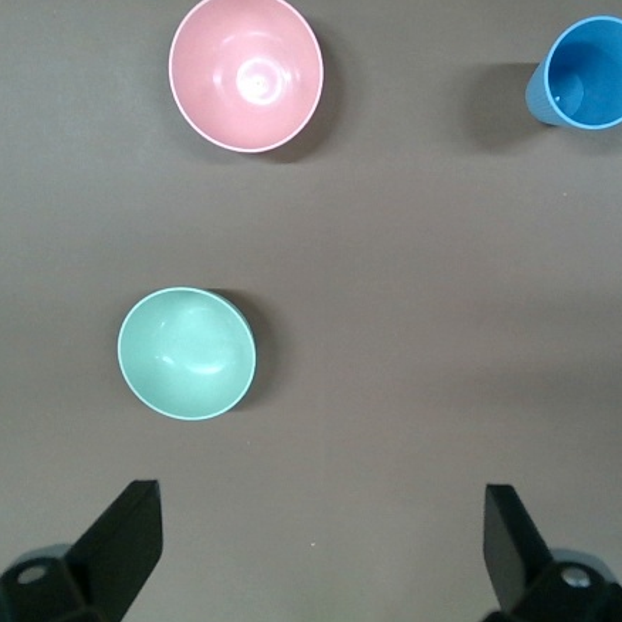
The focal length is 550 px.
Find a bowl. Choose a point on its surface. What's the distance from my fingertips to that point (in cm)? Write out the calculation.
Where the fingertips would meet: pixel (328, 496), depth ≈ 16.4 cm
Bowl: pixel (244, 60), depth ≈ 52.1 cm
Ahead = object depth - fingertip depth = 52.1 - 16.4 = 35.7 cm
Right of the fingertips ≈ -10.3 cm
Down from the fingertips ≈ -28.4 cm
Distance = √(ahead² + right² + down²) = √(35.7² + (-10.3)² + (-28.4)²) = 46.8 cm
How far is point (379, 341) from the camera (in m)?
0.589
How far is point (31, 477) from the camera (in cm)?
63.3
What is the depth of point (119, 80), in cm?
53.7
